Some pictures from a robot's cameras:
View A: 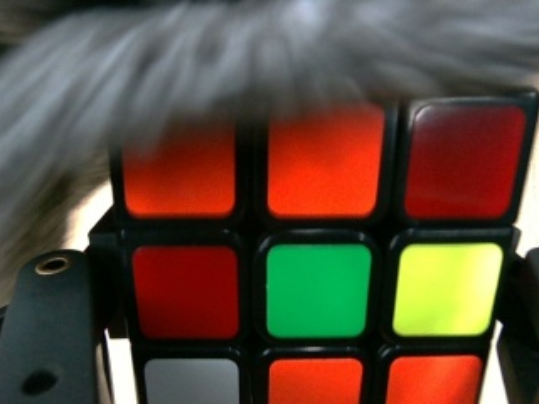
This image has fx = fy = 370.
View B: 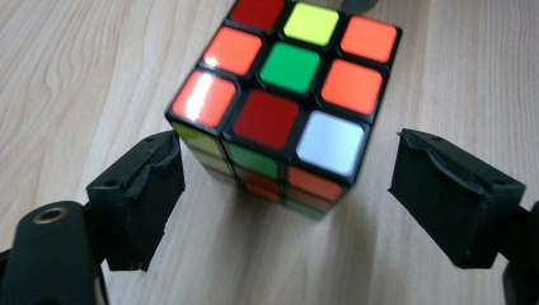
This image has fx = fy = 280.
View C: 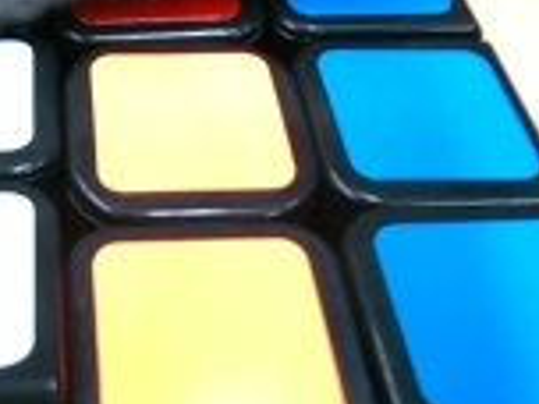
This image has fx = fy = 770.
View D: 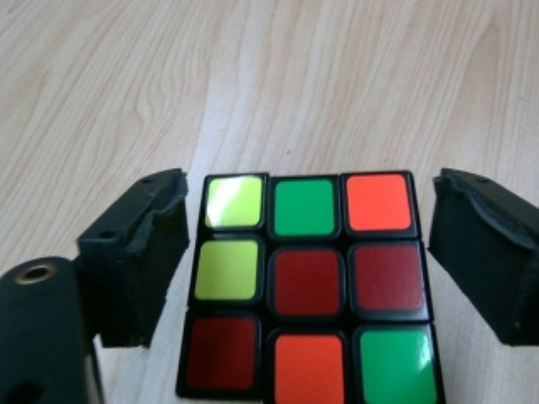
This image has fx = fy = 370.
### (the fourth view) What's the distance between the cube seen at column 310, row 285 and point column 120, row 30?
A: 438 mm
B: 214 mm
B

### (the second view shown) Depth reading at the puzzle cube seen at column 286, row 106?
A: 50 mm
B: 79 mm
B

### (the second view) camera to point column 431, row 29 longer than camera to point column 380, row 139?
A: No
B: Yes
B

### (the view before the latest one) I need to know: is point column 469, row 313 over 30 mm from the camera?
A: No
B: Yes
B

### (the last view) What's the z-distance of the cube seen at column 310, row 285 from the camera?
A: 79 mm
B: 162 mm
A

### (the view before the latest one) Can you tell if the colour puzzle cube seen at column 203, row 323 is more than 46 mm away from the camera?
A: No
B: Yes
B

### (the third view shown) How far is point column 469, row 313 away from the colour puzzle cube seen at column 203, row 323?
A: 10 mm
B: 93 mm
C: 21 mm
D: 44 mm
C

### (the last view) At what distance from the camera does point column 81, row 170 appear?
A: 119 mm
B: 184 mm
B

